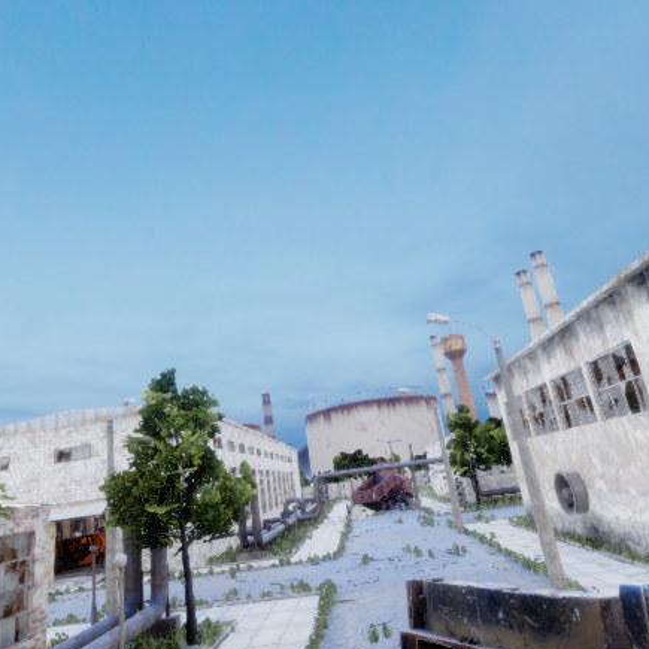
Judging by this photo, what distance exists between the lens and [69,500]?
34060 millimetres

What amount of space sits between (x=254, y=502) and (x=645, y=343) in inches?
1020

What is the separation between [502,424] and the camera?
161 feet

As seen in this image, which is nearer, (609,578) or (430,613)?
(430,613)

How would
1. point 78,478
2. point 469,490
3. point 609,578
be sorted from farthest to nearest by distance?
point 469,490
point 78,478
point 609,578

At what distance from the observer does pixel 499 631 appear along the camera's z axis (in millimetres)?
6290

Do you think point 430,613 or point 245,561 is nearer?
point 430,613

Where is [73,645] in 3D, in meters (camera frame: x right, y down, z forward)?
(-6.93, 8.88, 12.69)

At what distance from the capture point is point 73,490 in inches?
1349

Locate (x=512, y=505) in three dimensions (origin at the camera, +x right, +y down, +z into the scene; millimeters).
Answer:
(17530, 17121, 45158)

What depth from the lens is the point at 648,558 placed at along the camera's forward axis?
1866 centimetres

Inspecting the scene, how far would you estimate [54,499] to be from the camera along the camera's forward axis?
34.2 m

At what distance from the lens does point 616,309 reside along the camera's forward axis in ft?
60.2

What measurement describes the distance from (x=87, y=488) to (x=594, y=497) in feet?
107

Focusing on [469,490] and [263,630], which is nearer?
[263,630]

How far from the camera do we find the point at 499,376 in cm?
3309

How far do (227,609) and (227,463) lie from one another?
2453 cm

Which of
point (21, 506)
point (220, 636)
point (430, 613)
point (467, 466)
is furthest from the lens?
point (467, 466)

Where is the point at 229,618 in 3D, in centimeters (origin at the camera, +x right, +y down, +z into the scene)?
(-374, 1145, 1810)

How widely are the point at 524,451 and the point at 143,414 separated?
1366 centimetres

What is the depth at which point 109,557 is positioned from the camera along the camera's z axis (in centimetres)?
2141

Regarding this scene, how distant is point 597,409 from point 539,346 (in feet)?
18.2

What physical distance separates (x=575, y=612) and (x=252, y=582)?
2248 centimetres
